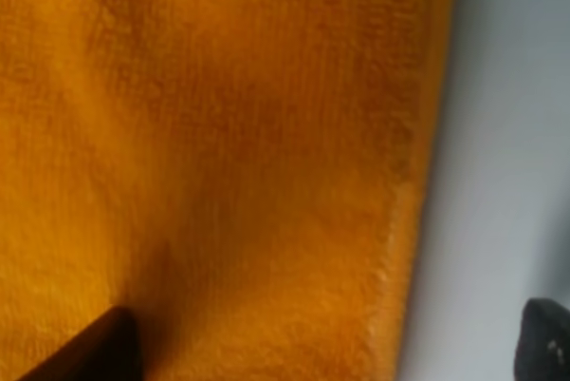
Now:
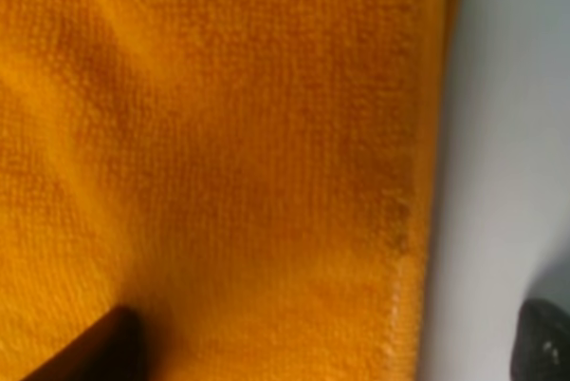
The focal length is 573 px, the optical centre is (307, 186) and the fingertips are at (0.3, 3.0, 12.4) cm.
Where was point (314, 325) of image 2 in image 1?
[313, 252]
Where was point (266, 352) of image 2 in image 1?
[266, 277]
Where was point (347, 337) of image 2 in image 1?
[344, 264]
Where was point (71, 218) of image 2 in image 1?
[72, 130]
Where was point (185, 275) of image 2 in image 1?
[189, 194]
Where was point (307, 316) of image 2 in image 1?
[307, 243]
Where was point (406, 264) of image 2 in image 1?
[405, 191]
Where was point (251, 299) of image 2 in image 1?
[254, 224]
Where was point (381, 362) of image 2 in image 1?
[375, 287]
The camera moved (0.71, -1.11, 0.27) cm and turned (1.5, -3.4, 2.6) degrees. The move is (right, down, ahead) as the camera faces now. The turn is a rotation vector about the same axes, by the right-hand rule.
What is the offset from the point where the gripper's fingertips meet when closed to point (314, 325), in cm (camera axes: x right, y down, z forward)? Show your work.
Match in image 1: (313, 252)
Lens distortion: small
Without the rotation = (313, 252) rotated by (-1.5, 3.4, -2.6) degrees = (350, 266)
Shift in y = 266 - 325 = -59 px
Pixels from centre = 266 - 186 = 80 px
Depth = (focal length * move down - pixels from centre * move ahead) / shift = (573 * (-1.11) - 80 * 0.27) / (-59) = (-636.03 - 21.6) / (-59) = -657.63 / (-59) = 11.1 cm
Right of the camera = (x - centre x) * depth / focal length = (314 - 307) * 11.1 / 573 = 0.1 cm
Down from the camera = (y - centre y) * depth / focal length = (325 - 186) * 11.1 / 573 = 2.7 cm
From the fingertips = (right, down, depth) - fingertips = (0.1, 2.7, 11.1) - (0.3, 3.0, 12.4) = (-0.2, -0.3, -1.3) cm
Between the fingers? yes
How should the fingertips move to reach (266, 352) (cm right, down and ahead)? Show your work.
Match in image 1: (266, 277)
Lens distortion: small
Without the rotation = (266, 277) rotated by (-1.5, 3.4, -2.6) degrees = (304, 293)
Shift in y = 293 - 352 = -59 px
Pixels from centre = 293 - 186 = 107 px
Depth = (focal length * move down - pixels from centre * move ahead) / shift = (573 * (-1.11) - 107 * 0.27) / (-59) = (-636.03 - 28.89) / (-59) = -664.92 / (-59) = 11.3 cm
Right of the camera = (x - centre x) * depth / focal length = (266 - 307) * 11.3 / 573 = -0.8 cm
Down from the camera = (y - centre y) * depth / focal length = (352 - 186) * 11.3 / 573 = 3.3 cm
From the fingertips = (right, down, depth) - fingertips = (-0.8, 3.3, 11.3) - (0.3, 3.0, 12.4) = (-1.1, 0.3, -1.1) cm
Between the fingers? yes
